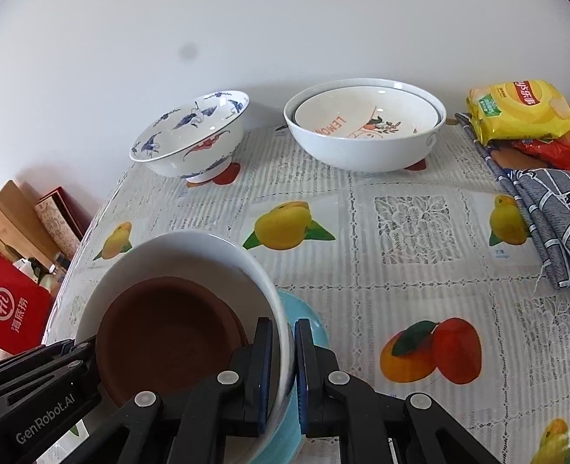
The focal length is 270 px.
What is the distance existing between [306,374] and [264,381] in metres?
0.014

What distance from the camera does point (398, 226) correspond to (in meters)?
0.240

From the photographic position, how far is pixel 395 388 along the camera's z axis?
0.152m

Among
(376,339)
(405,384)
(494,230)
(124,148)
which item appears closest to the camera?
(405,384)

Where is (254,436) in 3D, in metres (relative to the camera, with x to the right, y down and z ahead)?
(-0.009, 0.058, 0.059)

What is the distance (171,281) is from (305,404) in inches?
3.34

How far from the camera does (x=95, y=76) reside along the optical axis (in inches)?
13.74

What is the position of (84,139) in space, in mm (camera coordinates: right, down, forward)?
(-450, -223, 451)

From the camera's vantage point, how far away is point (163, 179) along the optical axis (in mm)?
396

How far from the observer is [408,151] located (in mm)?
236

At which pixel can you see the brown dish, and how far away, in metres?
(165, 340), 0.114 metres

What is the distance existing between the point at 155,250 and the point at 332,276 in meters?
0.146

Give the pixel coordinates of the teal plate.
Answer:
(273,452)

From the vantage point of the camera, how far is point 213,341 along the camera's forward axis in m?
0.112

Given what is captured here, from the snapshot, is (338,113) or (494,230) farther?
(338,113)

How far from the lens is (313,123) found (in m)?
0.339

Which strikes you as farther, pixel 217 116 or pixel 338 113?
pixel 217 116

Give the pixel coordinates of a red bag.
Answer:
(5, 309)

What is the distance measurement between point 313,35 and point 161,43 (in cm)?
24.2

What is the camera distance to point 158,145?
1.221 ft

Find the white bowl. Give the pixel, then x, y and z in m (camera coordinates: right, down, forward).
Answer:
(191,244), at (-0.048, 0.006, 0.131)
